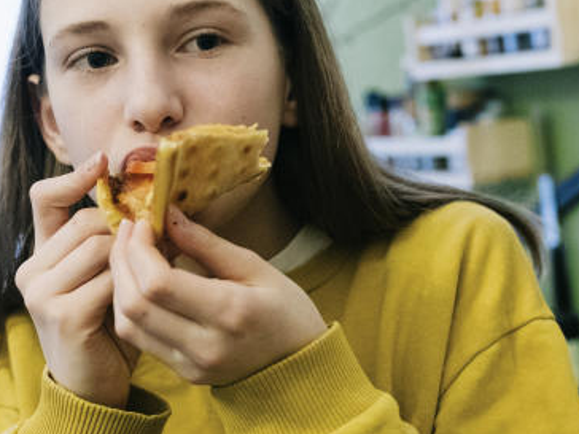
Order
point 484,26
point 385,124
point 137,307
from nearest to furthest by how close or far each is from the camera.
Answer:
point 137,307 → point 484,26 → point 385,124

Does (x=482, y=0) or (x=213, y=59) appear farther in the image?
(x=482, y=0)

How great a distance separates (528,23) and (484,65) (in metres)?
0.15

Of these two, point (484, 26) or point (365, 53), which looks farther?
point (365, 53)

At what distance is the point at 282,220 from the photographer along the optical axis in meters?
1.04

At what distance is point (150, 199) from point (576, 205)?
1.31m

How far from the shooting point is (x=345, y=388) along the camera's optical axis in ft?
2.55

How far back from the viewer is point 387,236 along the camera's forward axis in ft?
3.34

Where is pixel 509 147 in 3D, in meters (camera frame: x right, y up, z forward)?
(0.36, 0.11, 2.02)

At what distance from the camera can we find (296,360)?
0.77m

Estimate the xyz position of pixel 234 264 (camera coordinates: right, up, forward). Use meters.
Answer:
(-0.04, -0.03, 0.79)

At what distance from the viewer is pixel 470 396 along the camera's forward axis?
906mm

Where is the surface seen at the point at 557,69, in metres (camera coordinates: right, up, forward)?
(0.42, 0.23, 1.96)

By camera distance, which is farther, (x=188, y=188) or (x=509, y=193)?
(x=509, y=193)

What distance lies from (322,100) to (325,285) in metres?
0.15

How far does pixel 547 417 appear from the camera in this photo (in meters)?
0.90

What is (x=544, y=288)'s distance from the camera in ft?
6.73

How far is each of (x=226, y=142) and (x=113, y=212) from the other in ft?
0.33

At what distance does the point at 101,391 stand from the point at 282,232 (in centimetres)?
27

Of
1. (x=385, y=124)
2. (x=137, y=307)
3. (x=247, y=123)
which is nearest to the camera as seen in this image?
(x=137, y=307)

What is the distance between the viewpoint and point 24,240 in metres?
1.03

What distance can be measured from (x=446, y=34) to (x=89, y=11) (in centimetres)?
121

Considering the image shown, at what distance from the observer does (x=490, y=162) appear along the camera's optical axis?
2005 mm
